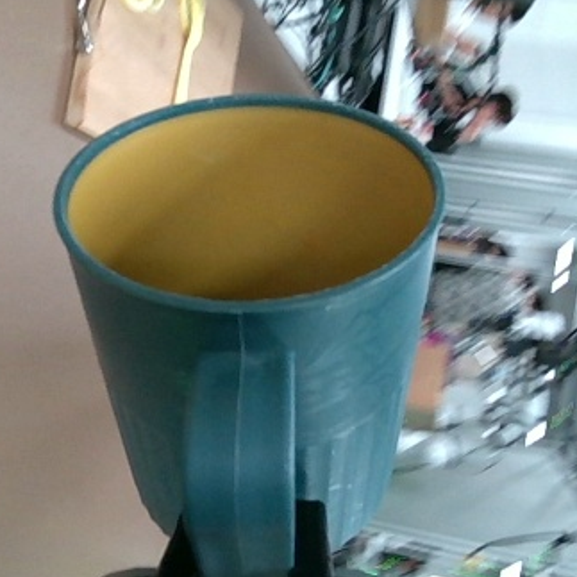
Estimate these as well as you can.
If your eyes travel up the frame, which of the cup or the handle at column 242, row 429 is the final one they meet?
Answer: the cup
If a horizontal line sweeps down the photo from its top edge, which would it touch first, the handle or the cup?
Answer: the cup
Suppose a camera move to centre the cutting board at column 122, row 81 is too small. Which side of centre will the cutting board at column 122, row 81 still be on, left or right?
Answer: left
